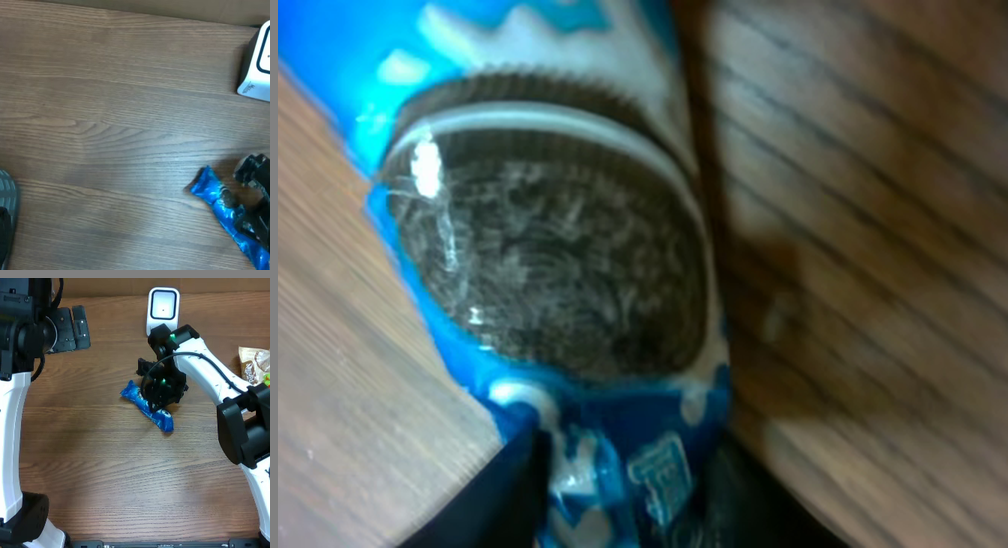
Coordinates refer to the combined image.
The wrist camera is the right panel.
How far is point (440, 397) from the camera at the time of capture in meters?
0.142

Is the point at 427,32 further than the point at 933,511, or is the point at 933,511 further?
the point at 933,511

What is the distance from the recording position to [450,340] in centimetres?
7.5

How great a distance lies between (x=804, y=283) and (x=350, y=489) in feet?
0.637

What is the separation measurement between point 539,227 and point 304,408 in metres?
0.161

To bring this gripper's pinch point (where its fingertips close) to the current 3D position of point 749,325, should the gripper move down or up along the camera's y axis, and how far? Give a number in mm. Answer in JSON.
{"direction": "up", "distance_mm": 25}

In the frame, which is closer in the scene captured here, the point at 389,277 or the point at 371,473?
the point at 389,277

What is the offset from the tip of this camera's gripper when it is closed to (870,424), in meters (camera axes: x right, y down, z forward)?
(0.047, -0.006, 0.001)

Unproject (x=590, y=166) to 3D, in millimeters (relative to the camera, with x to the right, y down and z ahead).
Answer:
(-7, -15, 68)

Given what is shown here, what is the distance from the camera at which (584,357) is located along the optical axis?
0.073 metres

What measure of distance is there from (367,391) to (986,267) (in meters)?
0.166

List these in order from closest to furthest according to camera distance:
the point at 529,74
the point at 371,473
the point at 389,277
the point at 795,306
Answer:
the point at 529,74
the point at 795,306
the point at 389,277
the point at 371,473

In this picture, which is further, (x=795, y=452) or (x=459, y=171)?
(x=795, y=452)

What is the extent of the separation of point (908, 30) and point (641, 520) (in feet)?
0.263

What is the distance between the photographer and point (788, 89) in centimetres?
7.6

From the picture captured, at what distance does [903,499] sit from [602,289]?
0.078 metres

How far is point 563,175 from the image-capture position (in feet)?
0.222

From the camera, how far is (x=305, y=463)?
19.3 centimetres

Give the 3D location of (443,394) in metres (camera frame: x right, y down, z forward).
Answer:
(-0.058, 0.035, 0.140)

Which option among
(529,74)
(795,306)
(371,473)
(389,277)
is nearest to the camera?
(529,74)

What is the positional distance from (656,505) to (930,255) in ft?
0.191

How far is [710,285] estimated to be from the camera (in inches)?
3.14

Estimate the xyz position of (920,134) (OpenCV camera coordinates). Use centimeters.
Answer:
(4.0, -2.0, 7.2)

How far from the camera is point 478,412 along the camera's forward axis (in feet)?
0.453

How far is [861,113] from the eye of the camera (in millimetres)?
74

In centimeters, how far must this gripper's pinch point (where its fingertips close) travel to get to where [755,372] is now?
3.0

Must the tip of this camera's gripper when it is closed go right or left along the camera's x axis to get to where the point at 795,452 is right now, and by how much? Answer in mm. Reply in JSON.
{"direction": "right", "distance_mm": 36}
